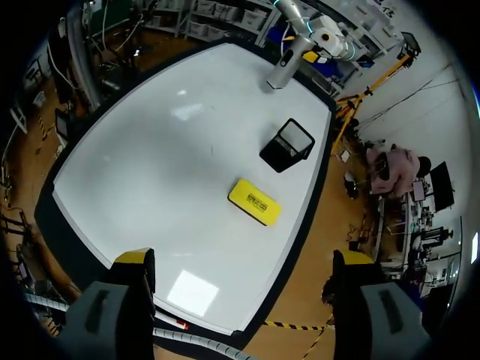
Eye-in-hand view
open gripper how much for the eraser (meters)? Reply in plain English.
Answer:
0.053 m
